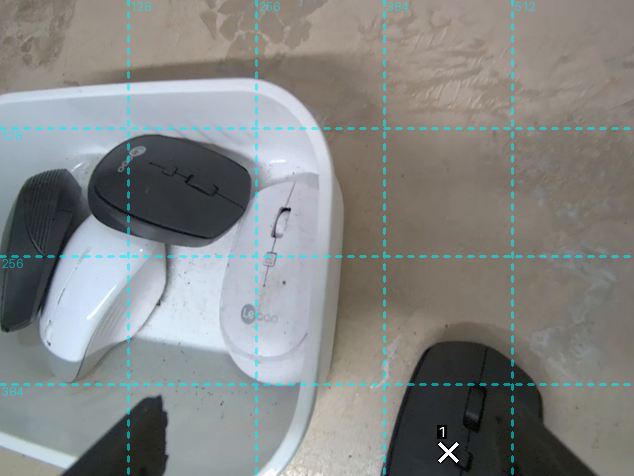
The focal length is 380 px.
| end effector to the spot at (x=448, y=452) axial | 1.5 inches |
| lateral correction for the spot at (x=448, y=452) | right |
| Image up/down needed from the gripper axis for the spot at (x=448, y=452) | down |
